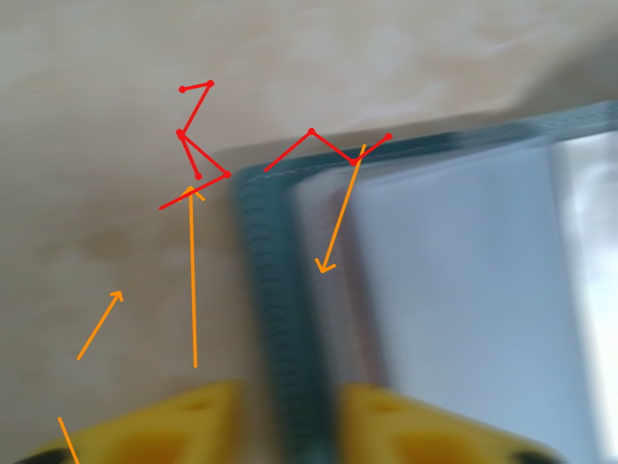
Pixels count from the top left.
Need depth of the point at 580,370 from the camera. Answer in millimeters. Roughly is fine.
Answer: around 115 millimeters
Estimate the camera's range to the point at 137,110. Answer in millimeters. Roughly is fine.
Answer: around 95 millimeters
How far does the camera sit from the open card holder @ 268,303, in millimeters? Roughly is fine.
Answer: around 102 millimeters
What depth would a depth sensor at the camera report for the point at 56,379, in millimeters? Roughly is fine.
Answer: around 90 millimeters
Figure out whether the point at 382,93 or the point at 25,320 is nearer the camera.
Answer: the point at 25,320
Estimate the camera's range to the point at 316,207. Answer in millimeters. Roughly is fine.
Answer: around 100 millimeters
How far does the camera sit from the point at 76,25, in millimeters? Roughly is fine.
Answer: around 91 millimeters
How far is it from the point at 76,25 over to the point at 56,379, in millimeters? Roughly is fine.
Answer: around 72 millimeters
